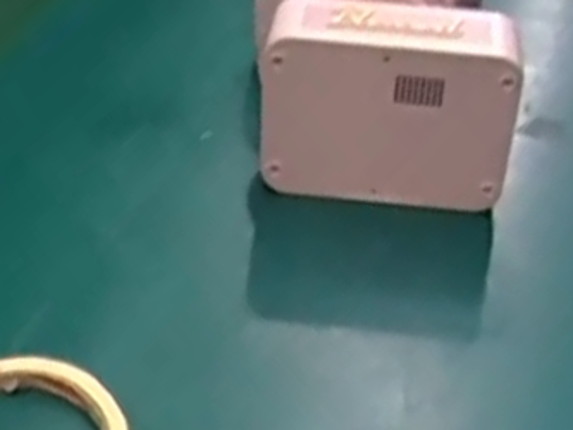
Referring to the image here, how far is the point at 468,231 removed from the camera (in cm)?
59.4

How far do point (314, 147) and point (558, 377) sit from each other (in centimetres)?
16.9

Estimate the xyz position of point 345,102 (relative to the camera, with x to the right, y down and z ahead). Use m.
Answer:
(0.029, -0.057, 0.570)

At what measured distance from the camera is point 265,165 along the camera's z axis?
599 millimetres

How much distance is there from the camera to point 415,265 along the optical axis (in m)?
0.59

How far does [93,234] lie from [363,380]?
16.7 centimetres

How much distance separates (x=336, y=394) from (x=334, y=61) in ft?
0.54

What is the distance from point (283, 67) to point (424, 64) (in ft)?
0.23

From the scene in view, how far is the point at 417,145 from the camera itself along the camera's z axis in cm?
57.7

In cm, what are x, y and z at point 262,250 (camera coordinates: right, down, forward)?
(-1.2, 1.8, 59.0)

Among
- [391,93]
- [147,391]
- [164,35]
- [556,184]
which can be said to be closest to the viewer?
[147,391]

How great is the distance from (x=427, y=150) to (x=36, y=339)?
0.21m

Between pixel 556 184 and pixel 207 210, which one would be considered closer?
pixel 207 210

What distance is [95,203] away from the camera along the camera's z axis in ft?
1.95

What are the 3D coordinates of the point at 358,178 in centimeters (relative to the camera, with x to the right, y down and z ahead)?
(3.8, -1.9, 59.1)

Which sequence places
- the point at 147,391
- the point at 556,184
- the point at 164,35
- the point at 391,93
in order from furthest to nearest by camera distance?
the point at 164,35 → the point at 556,184 → the point at 391,93 → the point at 147,391

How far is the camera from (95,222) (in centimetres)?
59.0

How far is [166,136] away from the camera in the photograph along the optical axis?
678mm

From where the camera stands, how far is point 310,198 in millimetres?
603

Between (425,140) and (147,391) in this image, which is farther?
(425,140)

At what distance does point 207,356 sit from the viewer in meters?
0.53

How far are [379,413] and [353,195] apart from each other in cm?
14.3

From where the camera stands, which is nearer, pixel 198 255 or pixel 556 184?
pixel 198 255
